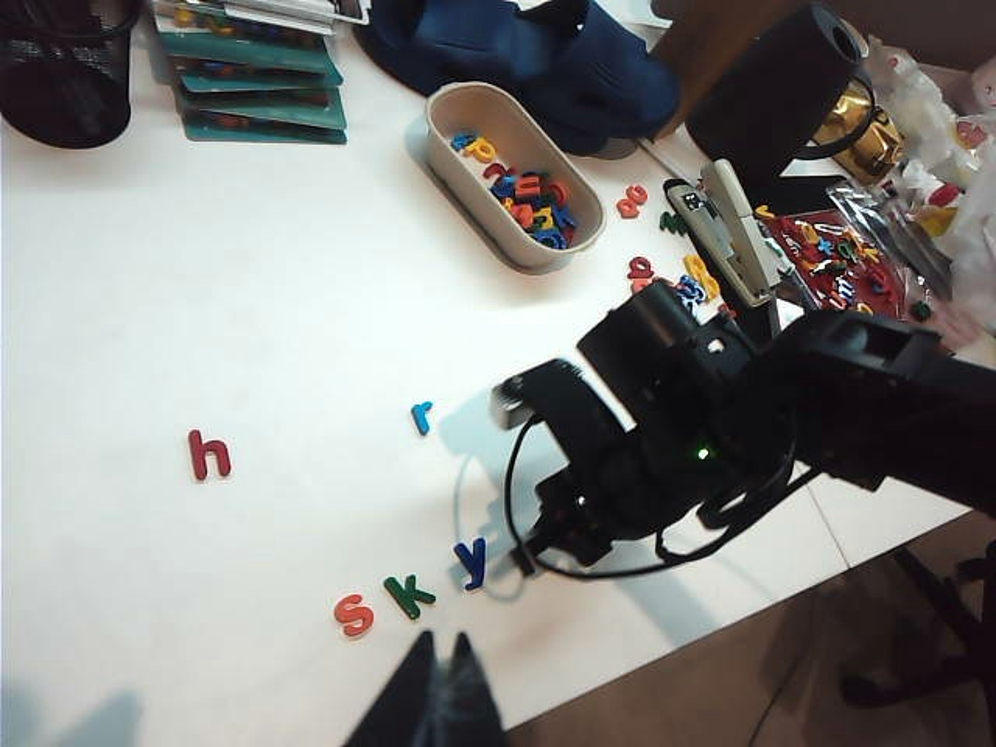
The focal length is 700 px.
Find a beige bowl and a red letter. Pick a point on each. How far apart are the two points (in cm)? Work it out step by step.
Beige bowl: pixel (461, 108), depth ≈ 65.8 cm
Red letter: pixel (358, 618), depth ≈ 43.9 cm
Offset across the image ≈ 40.2 cm
Depth offset = 65.8 − 43.9 = 21.9 cm
Total distance = √(offset across the image² + depth offset²) = √(40.2² + 21.9²) = 45.8 cm
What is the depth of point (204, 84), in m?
0.542
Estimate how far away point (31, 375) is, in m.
0.423
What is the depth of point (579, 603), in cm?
51.1
